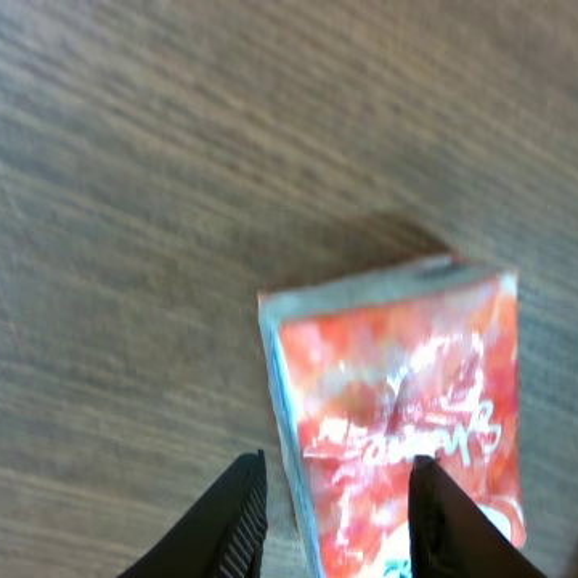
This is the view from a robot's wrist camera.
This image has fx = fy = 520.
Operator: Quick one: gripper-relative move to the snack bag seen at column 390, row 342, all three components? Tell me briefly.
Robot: It needs 11 millimeters to the right, 19 millimeters up and 16 millimeters forward.
